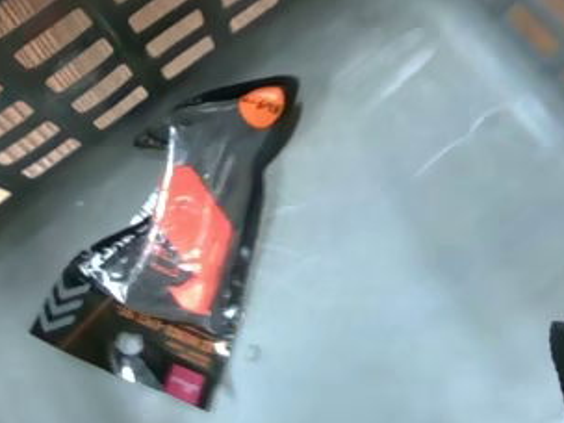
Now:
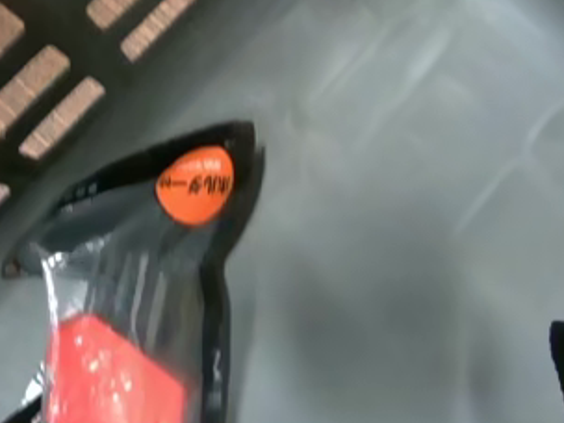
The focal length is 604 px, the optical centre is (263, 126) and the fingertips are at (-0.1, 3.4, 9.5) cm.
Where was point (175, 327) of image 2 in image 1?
[234, 187]
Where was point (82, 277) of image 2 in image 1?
[187, 144]
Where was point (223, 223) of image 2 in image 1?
[272, 133]
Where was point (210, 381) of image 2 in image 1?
[246, 231]
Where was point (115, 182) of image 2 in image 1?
[213, 98]
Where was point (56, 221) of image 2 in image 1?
[174, 114]
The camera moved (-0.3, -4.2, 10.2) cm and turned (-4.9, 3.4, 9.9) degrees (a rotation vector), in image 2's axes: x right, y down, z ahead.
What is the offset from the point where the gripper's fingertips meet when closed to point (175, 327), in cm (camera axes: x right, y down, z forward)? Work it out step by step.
In image 1: (234, 187)
Lens distortion: small
Corrected for the turn = (234, 187) rotated by (4.9, -3.4, -9.9) degrees = (205, 143)
Shift in y = 143 - 327 = -184 px
Pixels from centre = 143 - 126 = 17 px
Depth = (focal length * move down - pixels from centre * move ahead) / shift = (604 * (-4.2) - 17 * 10.2) / (-184) = (-2536.8 - 173.4) / (-184) = -2710.2 / (-184) = 14.7 cm
Right of the camera = (x - centre x) * depth / focal length = (175 - 263) * 14.7 / 604 = -2.1 cm
Down from the camera = (y - centre y) * depth / focal length = (327 - 126) * 14.7 / 604 = 4.9 cm
Offset = (right, down, depth) - fingertips = (-2.1, 4.9, 14.7) - (-0.1, 3.4, 9.5) = (-2.0, 1.5, 5.2) cm
Between the fingers? no
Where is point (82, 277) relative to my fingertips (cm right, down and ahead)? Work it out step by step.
In image 1: (187, 144)
Lens distortion: small
Corrected for the turn = (187, 144) rotated by (4.9, -3.4, -9.9) degrees = (150, 109)
Shift in y = 109 - 277 = -168 px
Pixels from centre = 109 - 126 = -17 px
Depth = (focal length * move down - pixels from centre * move ahead) / shift = (604 * (-4.2) - (-17) * 10.2) / (-168) = (-2536.8 - (-173.4)) / (-168) = -2363.4 / (-168) = 14.1 cm
Right of the camera = (x - centre x) * depth / focal length = (82 - 263) * 14.1 / 604 = -4.2 cm
Down from the camera = (y - centre y) * depth / focal length = (277 - 126) * 14.1 / 604 = 3.5 cm
Offset = (right, down, depth) - fingertips = (-4.2, 3.5, 14.1) - (-0.1, 3.4, 9.5) = (-4.1, 0.1, 4.6) cm
Between the fingers? no
